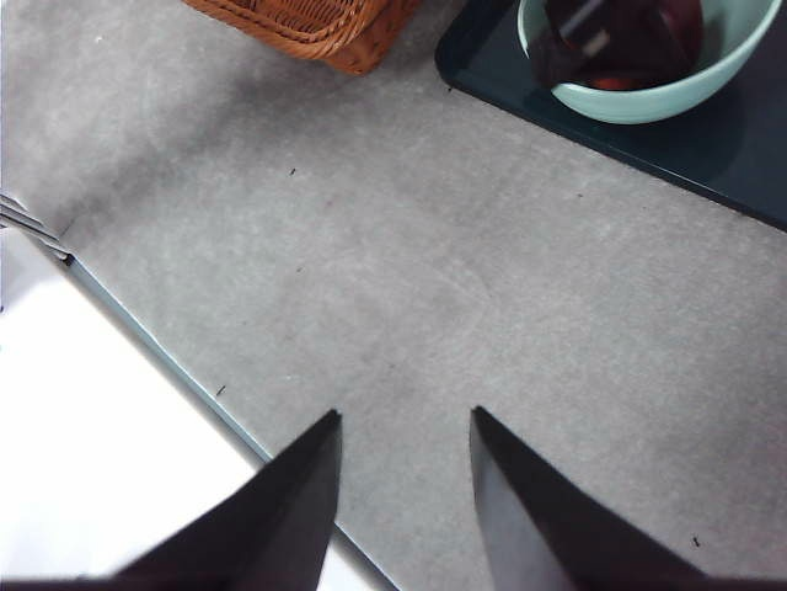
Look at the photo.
Question: Would you say the teal bowl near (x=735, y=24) is less than 5.2in from the gripper's fingertips?
Options: Yes | No
Answer: No

Question: sideways and vertical correction to aim the gripper at the wicker basket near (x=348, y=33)?
Options: right: 1in; down: 4in | left: 1in; up: 4in | right: 1in; up: 4in | left: 1in; down: 4in
Answer: left: 1in; up: 4in

Question: Advance the TCP 15in along its approach direction: would it remain short of the wicker basket?
Options: Yes | No
Answer: No

